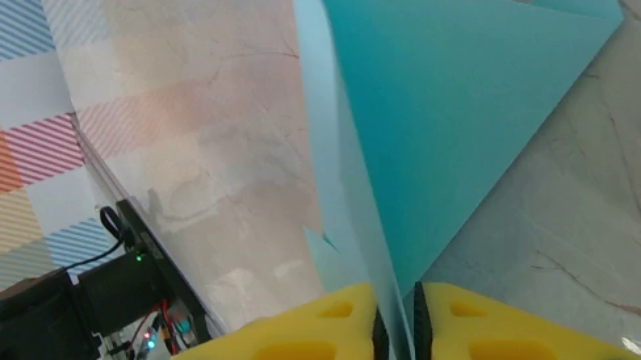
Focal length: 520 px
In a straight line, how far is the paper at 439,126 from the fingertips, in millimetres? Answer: 36 mm
